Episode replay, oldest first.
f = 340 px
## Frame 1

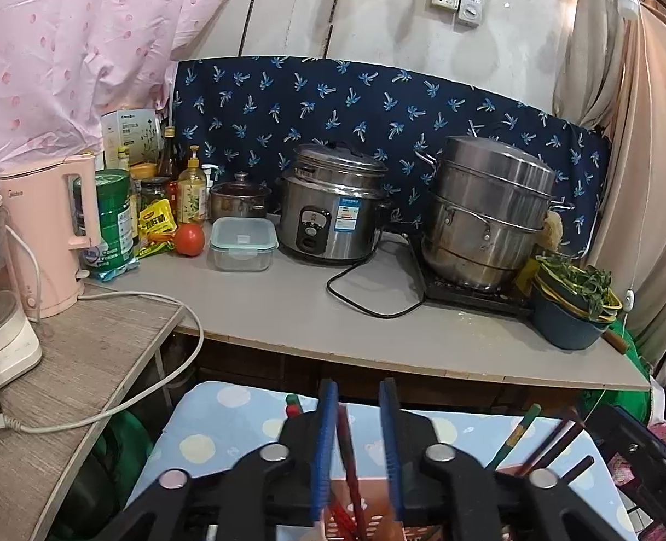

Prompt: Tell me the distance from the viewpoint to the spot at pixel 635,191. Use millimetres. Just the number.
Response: 715

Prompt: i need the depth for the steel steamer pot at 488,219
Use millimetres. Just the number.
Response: 617

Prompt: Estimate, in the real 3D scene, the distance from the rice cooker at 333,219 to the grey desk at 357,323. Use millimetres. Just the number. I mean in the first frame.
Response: 252

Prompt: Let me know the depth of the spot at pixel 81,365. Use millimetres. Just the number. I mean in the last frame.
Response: 345

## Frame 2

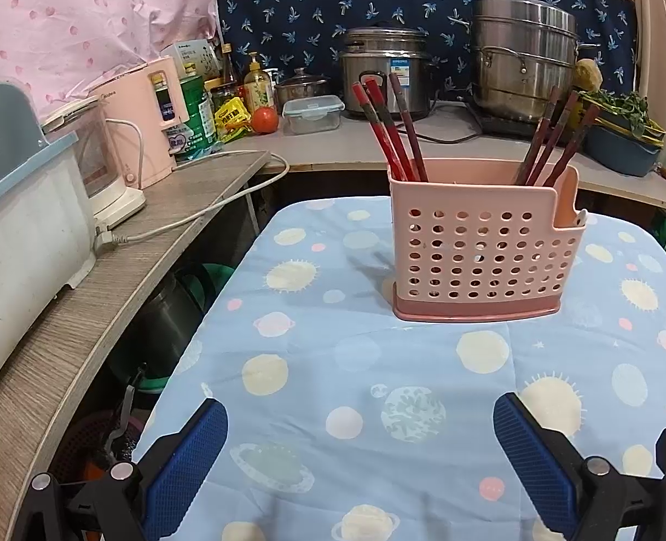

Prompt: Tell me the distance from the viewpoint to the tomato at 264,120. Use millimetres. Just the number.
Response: 812

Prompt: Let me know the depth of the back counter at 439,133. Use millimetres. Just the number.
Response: 710

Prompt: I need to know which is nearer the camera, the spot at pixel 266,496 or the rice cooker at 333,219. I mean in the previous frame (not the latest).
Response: spot at pixel 266,496

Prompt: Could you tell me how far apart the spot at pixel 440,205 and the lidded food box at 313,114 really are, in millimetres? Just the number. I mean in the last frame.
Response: 604

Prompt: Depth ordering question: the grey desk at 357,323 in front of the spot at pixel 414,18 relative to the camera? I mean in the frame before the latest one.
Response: yes

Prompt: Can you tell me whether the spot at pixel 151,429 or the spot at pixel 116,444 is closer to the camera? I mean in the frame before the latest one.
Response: spot at pixel 116,444

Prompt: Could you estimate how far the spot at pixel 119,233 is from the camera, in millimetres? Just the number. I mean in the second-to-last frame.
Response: 573

